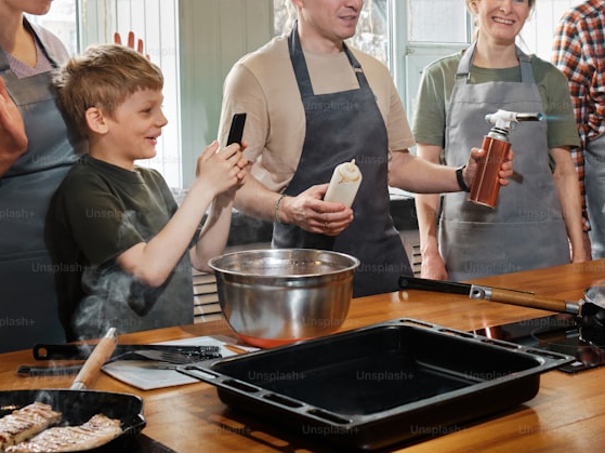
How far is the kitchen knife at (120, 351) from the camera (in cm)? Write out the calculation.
Edge pixels: (32, 351), (220, 351)
Actual span across the view ≈ 33.7 cm
Apparent span = 220 - 32 = 188 px
Focal length ≈ 960 px
Depth = focal length × actual span / apparent span = 960 × 33.7 / 188 = 172.1 cm
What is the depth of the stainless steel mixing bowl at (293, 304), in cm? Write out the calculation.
Edge pixels: (210, 269), (359, 263)
Actual span across the view ≈ 25.9 cm
Apparent span = √((359 - 210)² + (269 - 263)²) = 149 px
Depth = focal length × actual span / apparent span = 960 × 25.9 / 149 = 166.9 cm
